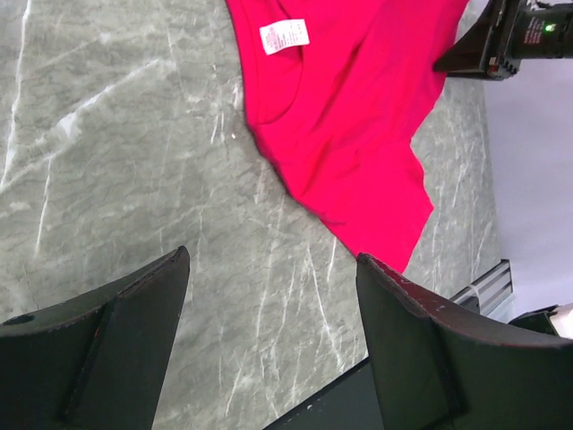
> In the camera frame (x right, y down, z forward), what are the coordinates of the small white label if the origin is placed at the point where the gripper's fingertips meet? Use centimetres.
(0.8, -18.1, 16.1)
